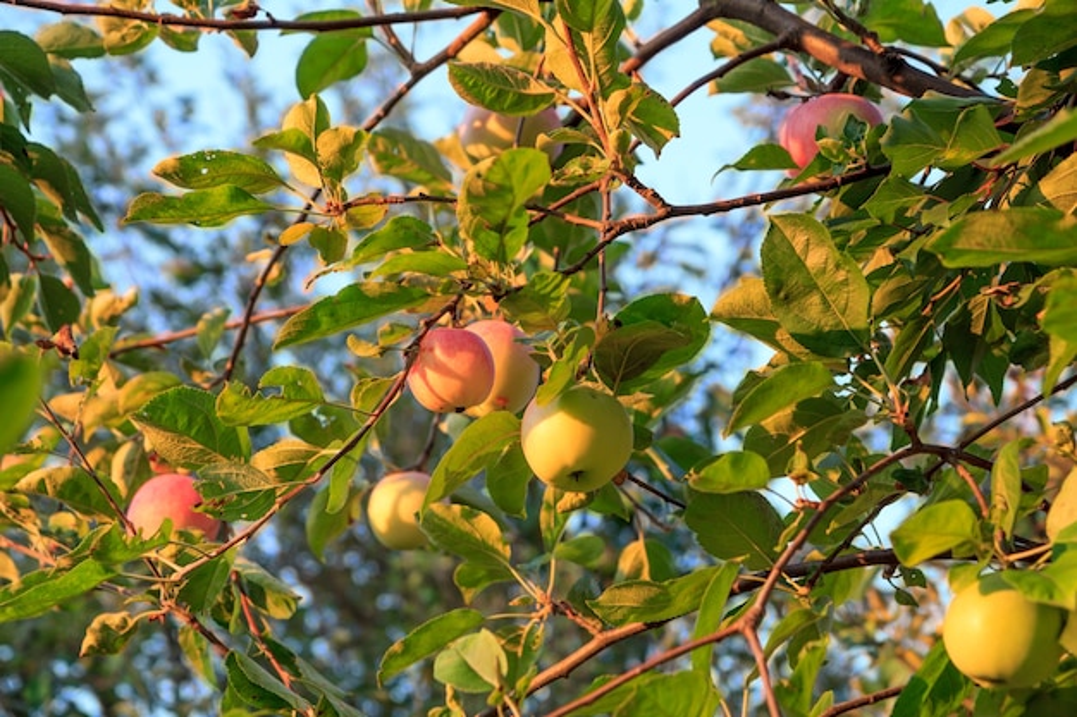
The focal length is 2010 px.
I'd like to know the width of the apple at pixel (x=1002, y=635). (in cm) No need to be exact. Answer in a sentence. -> The apple at pixel (x=1002, y=635) is roughly 6 centimeters across.
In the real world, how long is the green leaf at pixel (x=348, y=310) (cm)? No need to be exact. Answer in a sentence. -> In real life, the green leaf at pixel (x=348, y=310) is about 9 centimeters long.
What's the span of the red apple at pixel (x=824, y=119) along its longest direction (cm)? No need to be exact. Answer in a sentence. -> A ruler laid along the red apple at pixel (x=824, y=119) would read about 7 centimeters.
